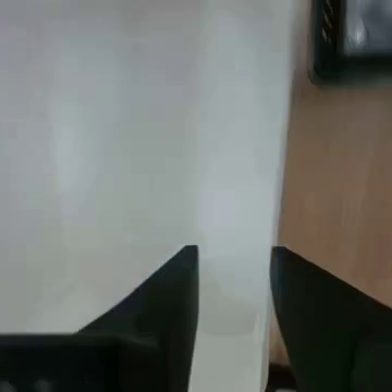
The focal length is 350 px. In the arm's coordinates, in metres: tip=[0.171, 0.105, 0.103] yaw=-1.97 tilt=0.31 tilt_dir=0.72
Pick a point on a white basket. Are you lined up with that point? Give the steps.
White basket: at (71, 163)
Spot straight below the gripper: (268, 199)
Offset right in the picture ≈ -0.113 m
Offset up in the picture ≈ 0.019 m
Picture right, in the arm's axes = (cos(yaw), sin(yaw)) = (cos(-1.97), sin(-1.97)) = (-0.389, -0.921)
Picture up, in the arm's axes = (-sin(yaw), cos(yaw)) = (0.921, -0.389)
Move = offset right × picture right + offset up × picture up = -0.113 × (-0.389, -0.921) + 0.019 × (0.921, -0.389) = (0.061, 0.097) m
Target = tip + move = (0.171, 0.105) + (0.061, 0.097) = (0.232, 0.202) m
Distance to move = √(0.061² + 0.097²) = 0.115 m
Lined up (within 0.02 m)? 0.115 ≥ 0.02, so no
